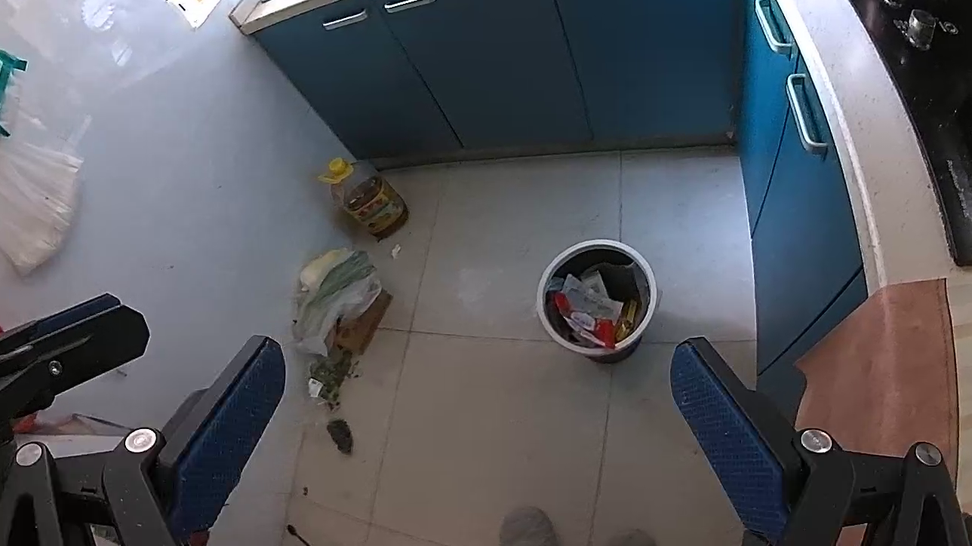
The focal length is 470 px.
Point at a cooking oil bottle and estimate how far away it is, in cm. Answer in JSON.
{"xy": [371, 200], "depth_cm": 137.7}
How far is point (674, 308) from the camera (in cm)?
105.1
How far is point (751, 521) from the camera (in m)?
0.063
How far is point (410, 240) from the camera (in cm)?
145.7
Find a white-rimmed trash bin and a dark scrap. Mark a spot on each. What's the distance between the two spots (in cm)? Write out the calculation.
White-rimmed trash bin: at (542, 292), depth ~ 94.0 cm
Dark scrap: at (339, 435), depth ~ 115.6 cm
Offset in the image plane ~ 70.7 cm
Depth offset = 115.6 - 94.0 = 21.6 cm
Distance = sqrt(offset in the image plane**2 + depth offset**2) = sqrt(70.7**2 + 21.6**2) = 73.9 cm
